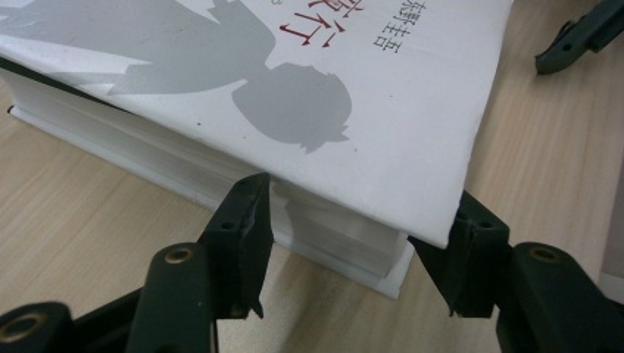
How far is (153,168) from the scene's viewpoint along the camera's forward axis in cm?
14.7

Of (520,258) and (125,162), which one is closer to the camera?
(520,258)

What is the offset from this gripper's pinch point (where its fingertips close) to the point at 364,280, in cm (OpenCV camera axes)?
(1.1, 3.3, 1.1)

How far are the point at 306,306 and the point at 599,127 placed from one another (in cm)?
15.5

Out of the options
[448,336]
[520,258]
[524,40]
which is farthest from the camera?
[524,40]

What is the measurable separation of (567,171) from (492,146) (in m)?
0.032

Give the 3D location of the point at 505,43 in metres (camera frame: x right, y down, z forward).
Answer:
(0.105, -0.072, 0.172)

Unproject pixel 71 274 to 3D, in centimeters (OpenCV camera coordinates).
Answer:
(-10.2, 4.2, 13.5)

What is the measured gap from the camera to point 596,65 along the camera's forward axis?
0.162m

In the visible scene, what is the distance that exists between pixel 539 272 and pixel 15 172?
21.7 centimetres

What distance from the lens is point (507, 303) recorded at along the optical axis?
68 mm

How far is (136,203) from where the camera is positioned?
0.148 m

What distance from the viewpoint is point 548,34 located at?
173mm

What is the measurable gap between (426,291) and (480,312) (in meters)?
0.048

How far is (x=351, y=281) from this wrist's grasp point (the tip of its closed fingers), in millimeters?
36

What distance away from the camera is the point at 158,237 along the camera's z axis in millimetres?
140

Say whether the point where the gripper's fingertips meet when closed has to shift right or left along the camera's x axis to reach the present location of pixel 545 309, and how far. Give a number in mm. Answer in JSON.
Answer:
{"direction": "right", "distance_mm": 29}

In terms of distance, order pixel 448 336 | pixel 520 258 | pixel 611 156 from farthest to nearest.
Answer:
pixel 611 156
pixel 448 336
pixel 520 258

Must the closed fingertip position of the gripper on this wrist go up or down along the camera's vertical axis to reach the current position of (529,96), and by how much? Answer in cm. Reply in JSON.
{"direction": "up", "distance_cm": 4.7}

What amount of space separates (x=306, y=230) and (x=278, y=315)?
0.041 metres

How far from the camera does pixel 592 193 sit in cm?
13.3

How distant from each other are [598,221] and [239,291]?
14.4 cm

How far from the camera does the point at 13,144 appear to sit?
167 mm

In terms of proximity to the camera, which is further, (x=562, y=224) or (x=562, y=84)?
(x=562, y=84)

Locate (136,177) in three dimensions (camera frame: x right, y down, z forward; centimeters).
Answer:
(-8.5, 0.0, 15.4)

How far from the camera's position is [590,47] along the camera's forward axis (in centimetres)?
14.1
